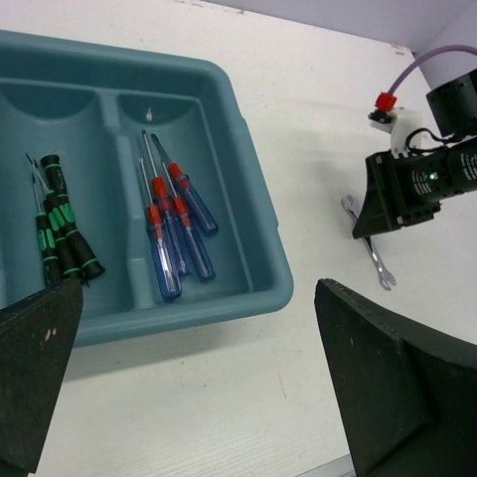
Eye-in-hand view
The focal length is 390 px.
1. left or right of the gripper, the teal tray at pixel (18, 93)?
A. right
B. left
B
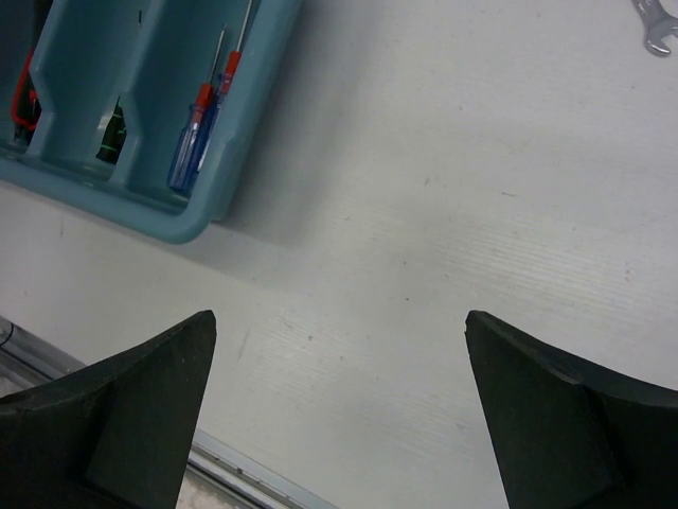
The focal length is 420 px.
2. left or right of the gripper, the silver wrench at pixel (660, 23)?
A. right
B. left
A
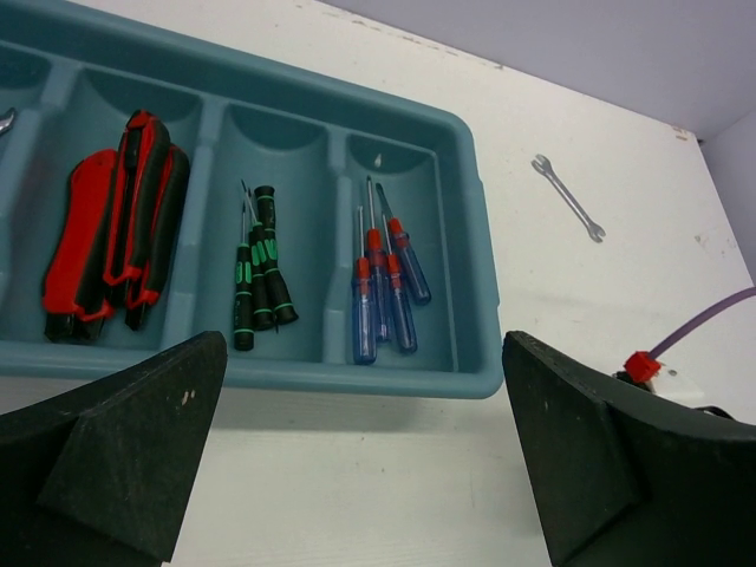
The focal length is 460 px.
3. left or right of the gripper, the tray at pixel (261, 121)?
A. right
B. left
B
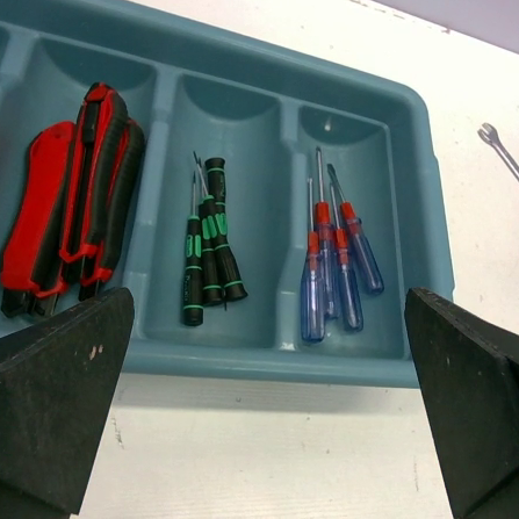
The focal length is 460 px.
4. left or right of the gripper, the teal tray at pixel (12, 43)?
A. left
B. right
A
